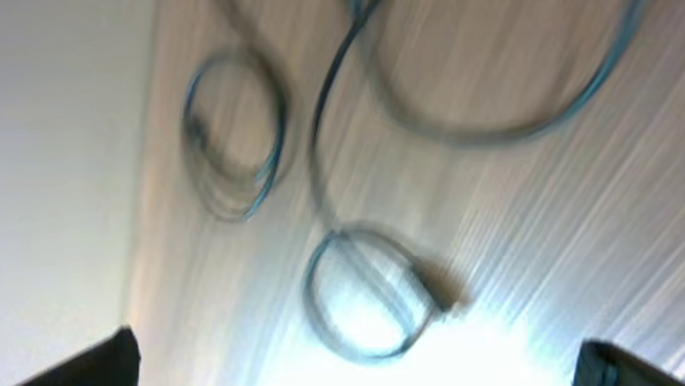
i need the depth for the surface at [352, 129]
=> 34 centimetres
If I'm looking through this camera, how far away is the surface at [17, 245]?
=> 48 centimetres
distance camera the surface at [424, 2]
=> 30 centimetres
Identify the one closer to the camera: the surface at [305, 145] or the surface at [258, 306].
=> the surface at [305, 145]
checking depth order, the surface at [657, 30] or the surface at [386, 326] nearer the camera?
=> the surface at [657, 30]
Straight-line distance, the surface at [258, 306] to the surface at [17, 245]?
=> 26 centimetres
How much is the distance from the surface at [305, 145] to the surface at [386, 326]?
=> 16 centimetres
